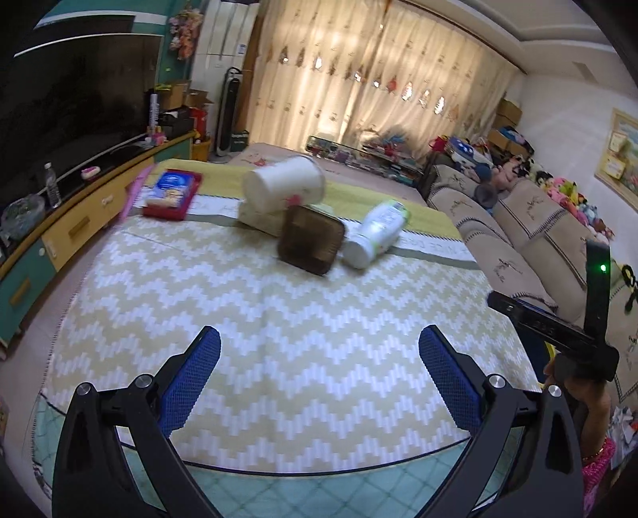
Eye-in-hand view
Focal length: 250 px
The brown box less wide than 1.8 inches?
no
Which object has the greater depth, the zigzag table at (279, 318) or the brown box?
brown box
